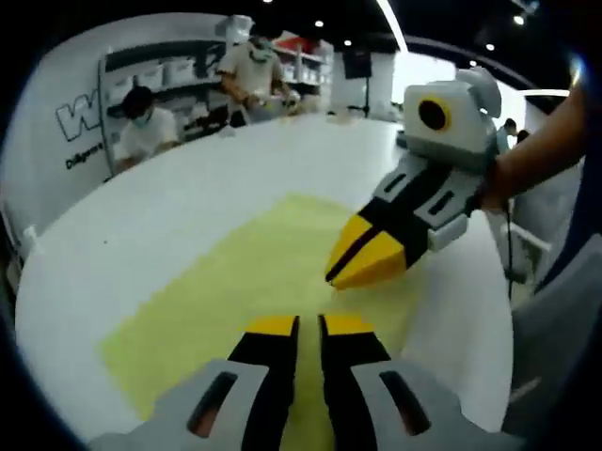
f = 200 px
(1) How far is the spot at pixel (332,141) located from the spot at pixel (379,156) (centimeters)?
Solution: About 22.3 cm
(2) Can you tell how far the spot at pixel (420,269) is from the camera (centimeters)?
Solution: About 20.5 cm
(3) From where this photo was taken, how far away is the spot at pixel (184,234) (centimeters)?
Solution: About 25.6 cm
